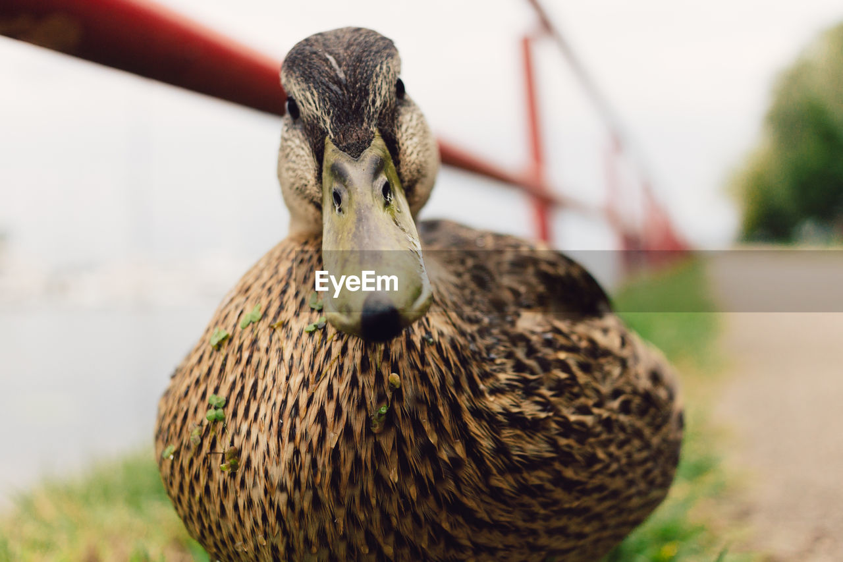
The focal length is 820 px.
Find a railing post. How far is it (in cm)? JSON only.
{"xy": [535, 143], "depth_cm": 246.0}
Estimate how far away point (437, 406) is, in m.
0.81
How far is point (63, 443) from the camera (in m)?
1.66
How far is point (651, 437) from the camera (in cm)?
104.9
